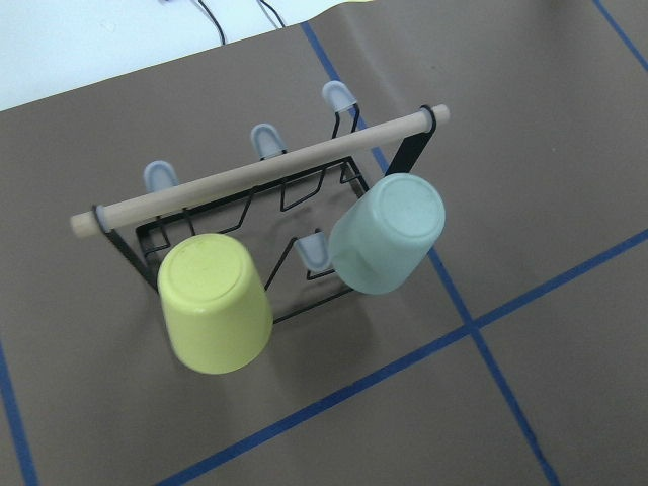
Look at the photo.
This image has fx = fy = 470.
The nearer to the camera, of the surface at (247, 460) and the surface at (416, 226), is the surface at (416, 226).
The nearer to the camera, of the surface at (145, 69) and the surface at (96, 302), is the surface at (96, 302).
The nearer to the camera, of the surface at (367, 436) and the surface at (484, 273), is the surface at (367, 436).
